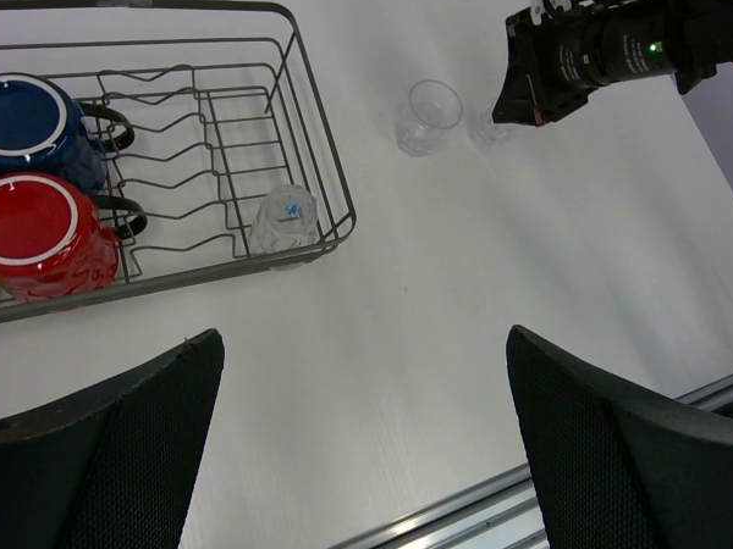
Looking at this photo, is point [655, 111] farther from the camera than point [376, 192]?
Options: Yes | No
Yes

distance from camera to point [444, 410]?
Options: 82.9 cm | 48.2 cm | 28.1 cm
48.2 cm

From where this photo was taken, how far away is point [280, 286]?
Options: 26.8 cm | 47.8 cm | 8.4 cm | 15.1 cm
47.8 cm

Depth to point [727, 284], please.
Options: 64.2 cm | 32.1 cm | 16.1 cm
64.2 cm

